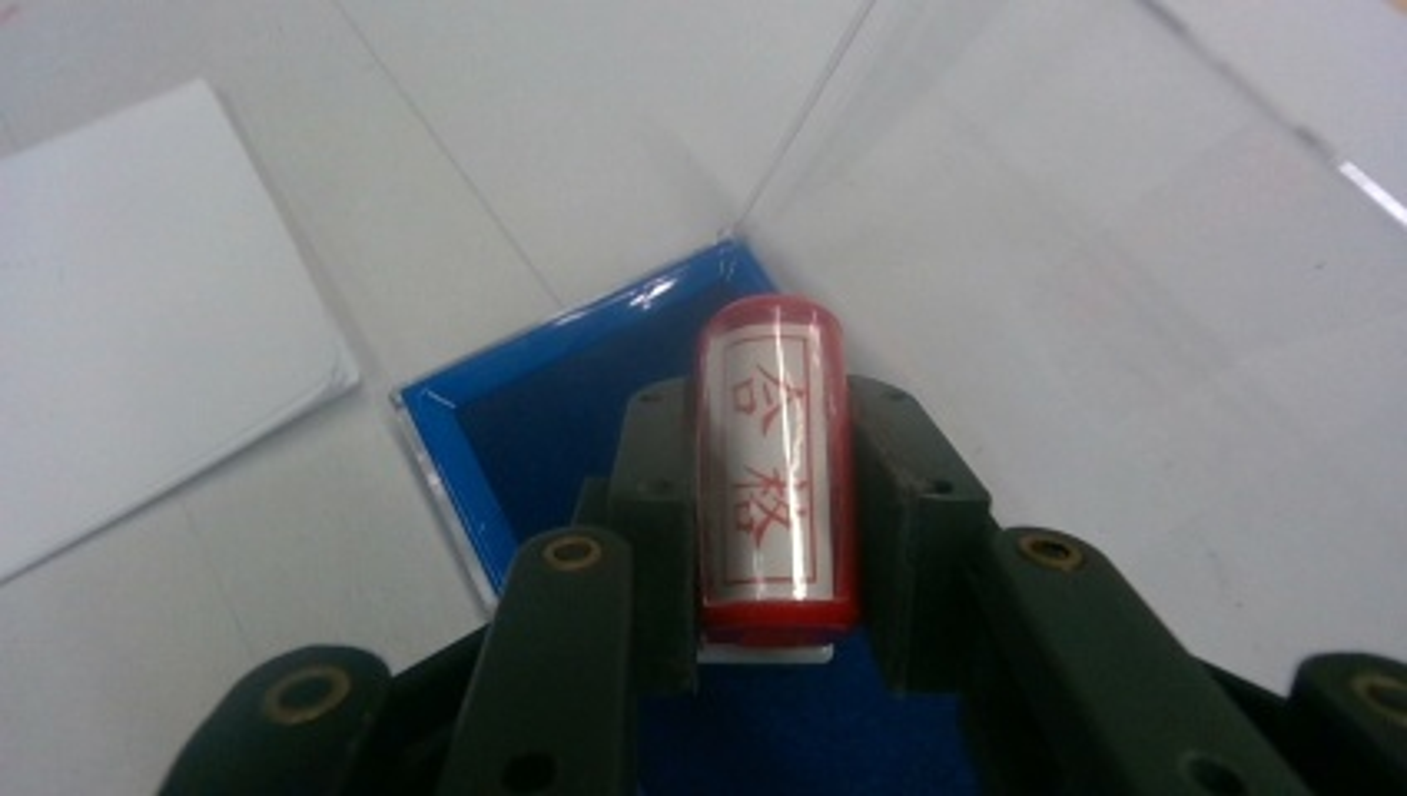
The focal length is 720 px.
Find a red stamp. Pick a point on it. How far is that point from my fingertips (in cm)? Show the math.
Where the fingertips would meet: pixel (759, 439), depth ≈ 11.2 cm
Red stamp: pixel (771, 465), depth ≈ 8.9 cm
Forward = object depth − fingertip depth = 8.9 − 11.2 = -2.3 cm
Right of the fingertips ≈ 0.0 cm
Down from the fingertips ≈ 0.2 cm
Straight-line distance = √(forward² + right² + down²) = √((-2.3)² + 0.0² + 0.2²) = 2.3 cm
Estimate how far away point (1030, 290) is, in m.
0.188
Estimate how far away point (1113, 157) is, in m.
0.210
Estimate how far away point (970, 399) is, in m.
0.174
